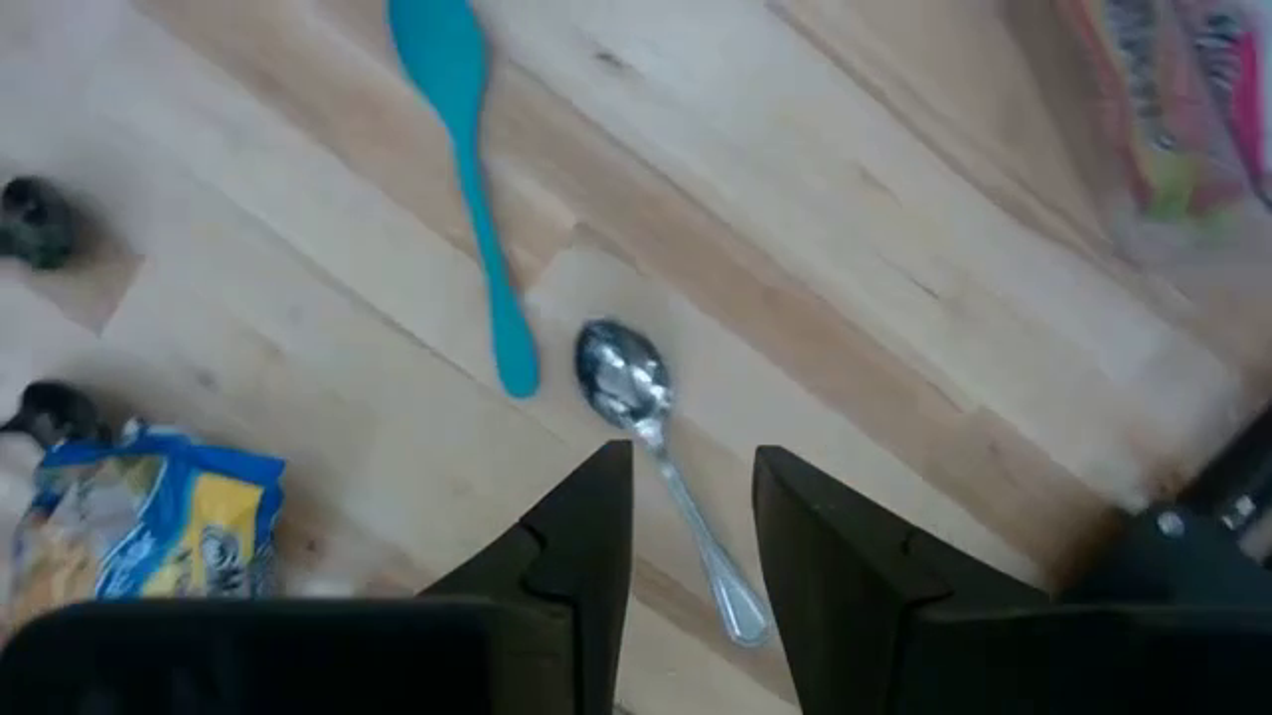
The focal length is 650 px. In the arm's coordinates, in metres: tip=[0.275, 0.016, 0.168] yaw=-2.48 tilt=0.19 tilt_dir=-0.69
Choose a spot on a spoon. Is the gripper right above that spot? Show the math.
Spoon: pixel (621, 368)
Where the gripper would land: (677, 330)
Error right in the image ≈ -0.024 m
Error up in the image ≈ -0.013 m
Image right, in the arm's axes = (cos(yaw), sin(yaw)) = (cos(-2.48), sin(-2.48)) = (-0.789, -0.614)
Image up, in the arm's axes = (-sin(yaw), cos(yaw)) = (0.614, -0.789)
Move = error right × image right + error up × image up = -0.024 × (-0.789, -0.614) + (-0.013) × (0.614, -0.789) = (0.011, 0.025) m
Goal = tip + move = (0.275, 0.016) + (0.011, 0.025) = (0.286, 0.041) m
Length of the move = √(0.011² + 0.025²) = 0.027 m
Lined up (within 0.02 m)? 0.027 ≥ 0.02, so no
